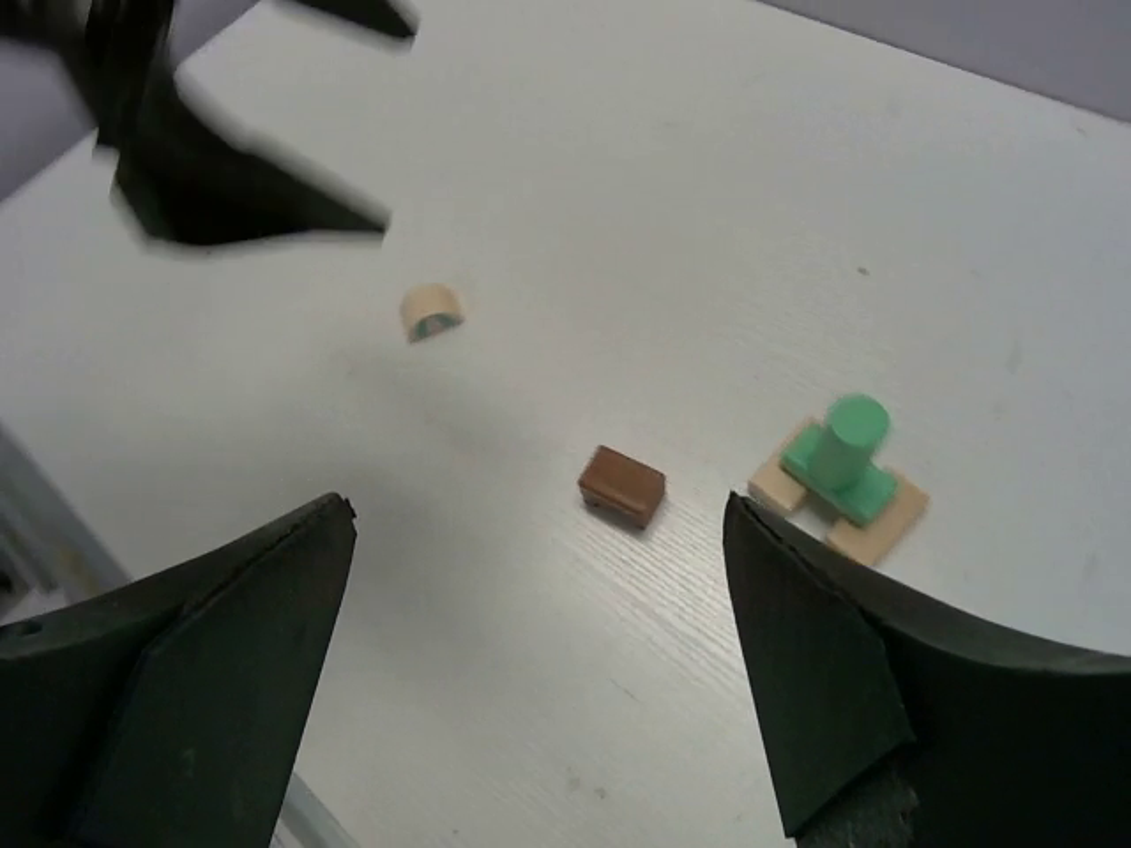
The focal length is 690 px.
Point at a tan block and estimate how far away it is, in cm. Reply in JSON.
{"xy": [870, 543], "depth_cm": 38.5}
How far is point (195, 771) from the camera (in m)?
0.09
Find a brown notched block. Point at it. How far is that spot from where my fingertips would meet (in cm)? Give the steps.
Where the fingertips would meet: at (536, 511), depth ≈ 14.9 cm
Brown notched block: at (619, 484), depth ≈ 40.6 cm
Ahead = object depth − fingertip depth = 40.6 − 14.9 = 25.7 cm
Right of the fingertips ≈ 3.7 cm
Down from the fingertips ≈ 1.3 cm
Distance = √(ahead² + right² + down²) = √(25.7² + 3.7² + 1.3²) = 26.0 cm
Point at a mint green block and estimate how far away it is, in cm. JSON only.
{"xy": [861, 499], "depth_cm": 38.3}
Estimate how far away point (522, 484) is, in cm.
45.0
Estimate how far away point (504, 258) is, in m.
0.53
